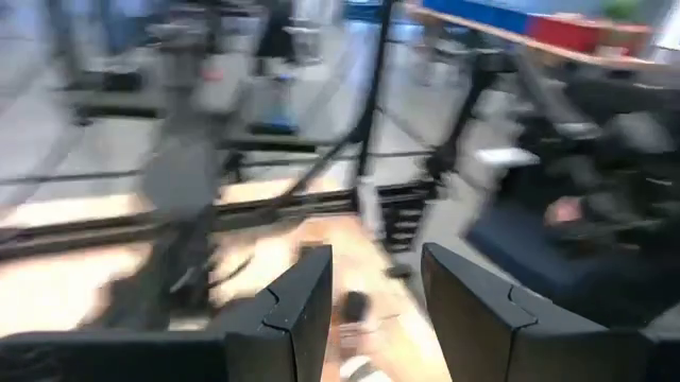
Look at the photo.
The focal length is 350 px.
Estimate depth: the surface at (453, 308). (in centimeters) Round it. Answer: The camera is 8 centimeters from the surface at (453, 308).
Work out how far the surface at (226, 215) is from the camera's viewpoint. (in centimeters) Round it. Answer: Its depth is about 78 centimeters.
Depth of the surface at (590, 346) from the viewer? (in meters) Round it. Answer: Approximately 0.04 meters.
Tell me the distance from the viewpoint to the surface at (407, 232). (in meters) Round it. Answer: 1.00 meters from the camera.
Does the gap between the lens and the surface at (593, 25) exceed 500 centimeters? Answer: No.
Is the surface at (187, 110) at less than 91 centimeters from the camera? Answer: Yes.
